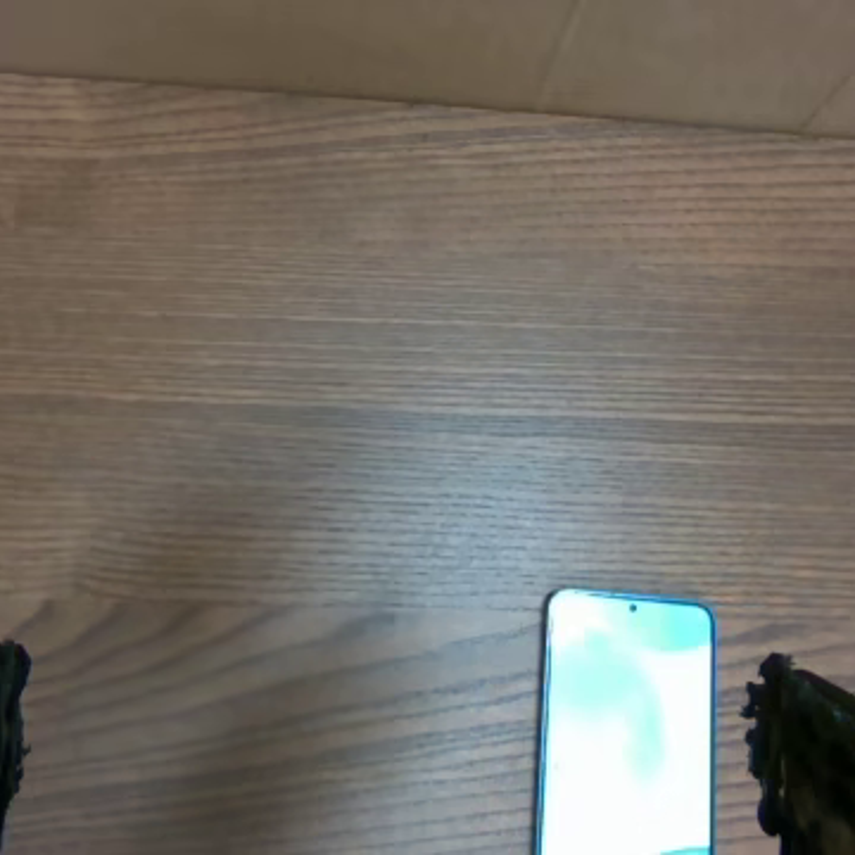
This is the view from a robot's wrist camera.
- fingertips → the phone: 27.1 centimeters
